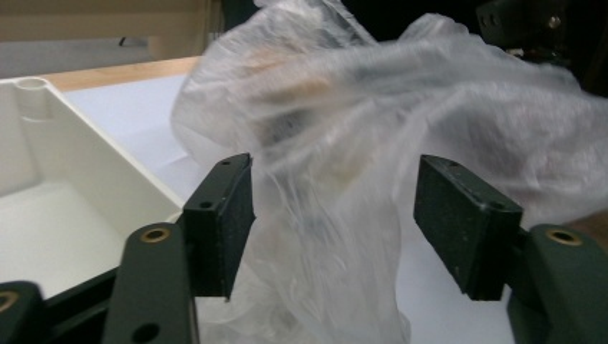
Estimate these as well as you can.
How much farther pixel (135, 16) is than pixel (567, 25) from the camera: fifty-one inches.
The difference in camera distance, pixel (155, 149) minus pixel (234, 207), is nine inches.
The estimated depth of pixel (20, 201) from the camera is nine inches.
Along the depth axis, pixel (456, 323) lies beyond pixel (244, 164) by five inches.
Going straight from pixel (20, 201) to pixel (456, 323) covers thirteen inches.
